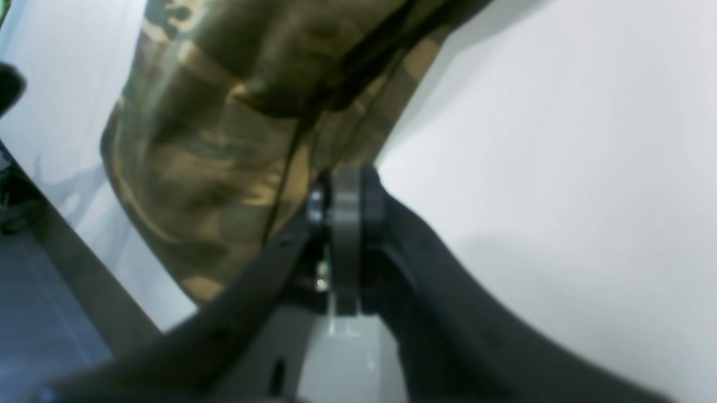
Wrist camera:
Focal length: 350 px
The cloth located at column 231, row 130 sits 17.8 cm from the camera.
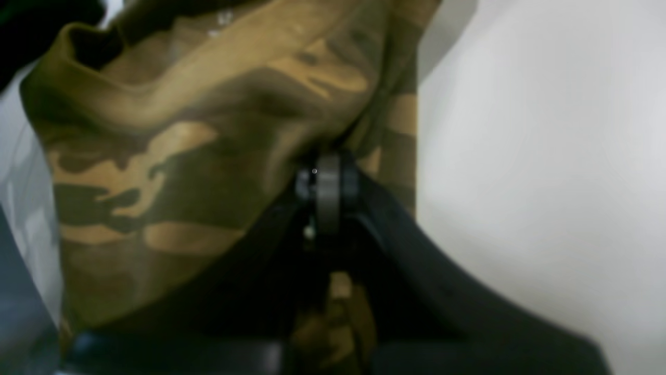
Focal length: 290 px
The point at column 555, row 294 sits 9.3 cm from the camera.
